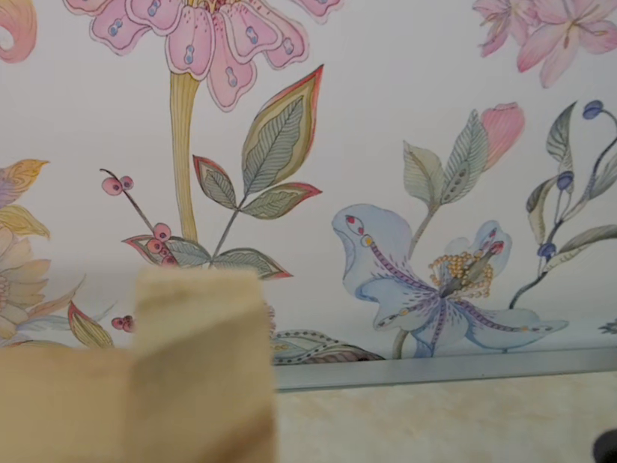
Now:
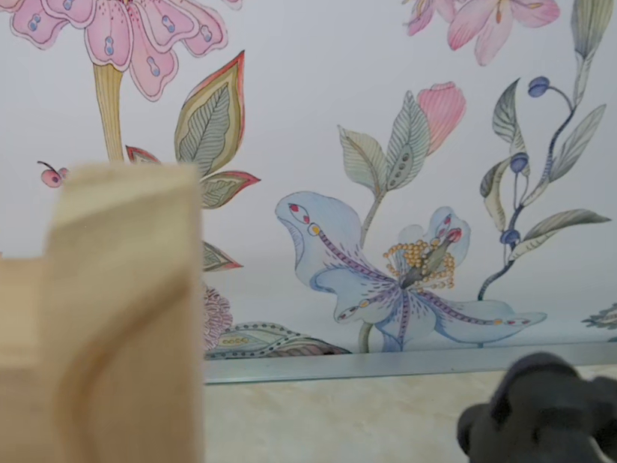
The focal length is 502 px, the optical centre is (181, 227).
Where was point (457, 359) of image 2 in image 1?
[484, 365]
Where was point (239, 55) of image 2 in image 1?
[317, 69]
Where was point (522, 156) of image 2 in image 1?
[568, 175]
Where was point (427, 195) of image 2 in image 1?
[477, 210]
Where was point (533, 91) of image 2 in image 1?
[587, 114]
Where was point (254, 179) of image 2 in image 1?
[316, 191]
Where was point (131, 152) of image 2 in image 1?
[197, 162]
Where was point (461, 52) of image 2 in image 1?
[528, 74]
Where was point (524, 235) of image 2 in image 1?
[559, 248]
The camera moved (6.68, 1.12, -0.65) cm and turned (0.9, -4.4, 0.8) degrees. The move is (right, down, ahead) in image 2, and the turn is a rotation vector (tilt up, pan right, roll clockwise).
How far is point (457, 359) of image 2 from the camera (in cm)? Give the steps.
Same point in image 1: (484, 365)
Lens distortion: small, but non-square pixels can throw off triangulation
Depth by eye ≈ 40.1 cm
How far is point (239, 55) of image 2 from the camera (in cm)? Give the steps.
Same point in image 1: (317, 69)
Lens distortion: small, but non-square pixels can throw off triangulation
Depth by eye ≈ 29.3 cm
